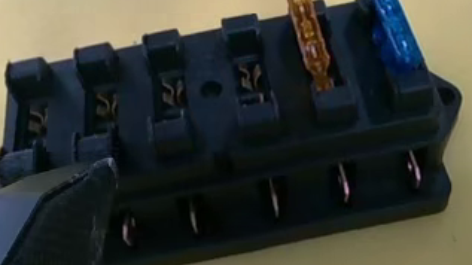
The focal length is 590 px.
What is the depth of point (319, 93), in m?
0.118
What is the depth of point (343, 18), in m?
0.132
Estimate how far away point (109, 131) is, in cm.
12.0
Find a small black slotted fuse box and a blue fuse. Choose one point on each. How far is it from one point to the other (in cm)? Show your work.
Small black slotted fuse box: at (256, 133), depth ~ 11.6 cm
Blue fuse: at (399, 51), depth ~ 11.6 cm
Gap in the image plane ~ 3.3 cm
Depth gap = 11.6 - 11.6 = 0.0 cm
Total distance = sqrt(gap in the image plane**2 + depth gap**2) = sqrt(3.3**2 + 0.0**2) = 3.3 cm
